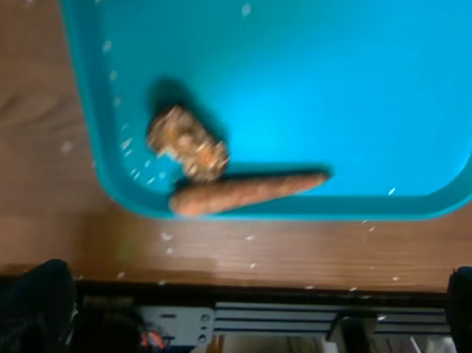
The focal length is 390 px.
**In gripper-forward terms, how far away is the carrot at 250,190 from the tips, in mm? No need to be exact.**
about 177 mm

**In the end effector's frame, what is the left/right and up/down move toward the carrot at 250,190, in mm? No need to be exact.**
left: 8 mm, down: 89 mm

